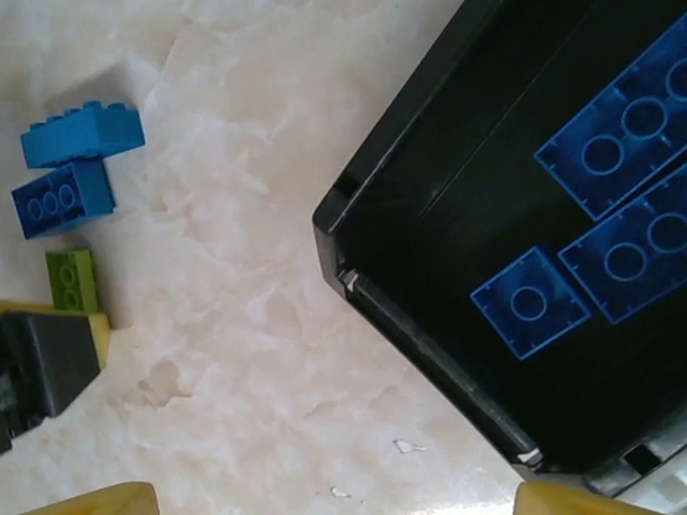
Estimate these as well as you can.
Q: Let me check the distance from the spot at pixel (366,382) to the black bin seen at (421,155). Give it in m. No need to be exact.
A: 0.13 m
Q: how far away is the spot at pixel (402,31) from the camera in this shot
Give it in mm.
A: 244 mm
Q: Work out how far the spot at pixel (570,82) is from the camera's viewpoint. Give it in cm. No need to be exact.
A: 21 cm
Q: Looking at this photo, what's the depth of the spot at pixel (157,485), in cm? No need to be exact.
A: 37 cm
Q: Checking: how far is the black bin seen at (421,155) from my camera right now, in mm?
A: 191 mm
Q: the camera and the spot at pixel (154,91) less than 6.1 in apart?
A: No
